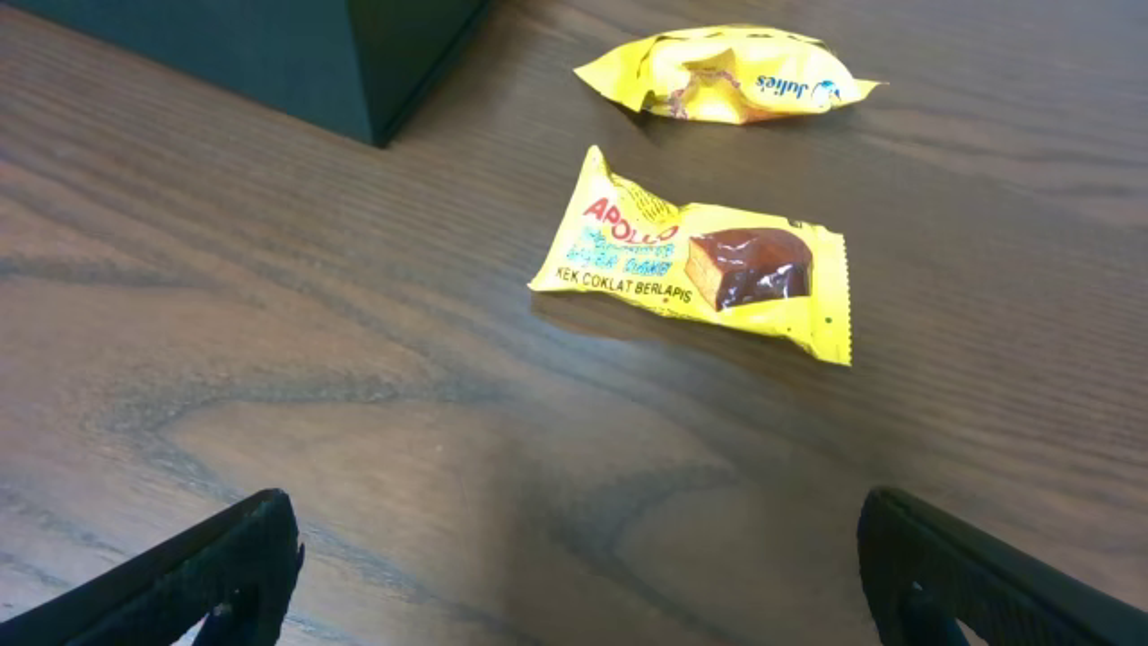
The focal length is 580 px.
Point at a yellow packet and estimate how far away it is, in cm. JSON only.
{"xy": [730, 268], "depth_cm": 19.5}
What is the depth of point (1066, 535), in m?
0.19
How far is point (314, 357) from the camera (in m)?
0.19
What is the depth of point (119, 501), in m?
0.16
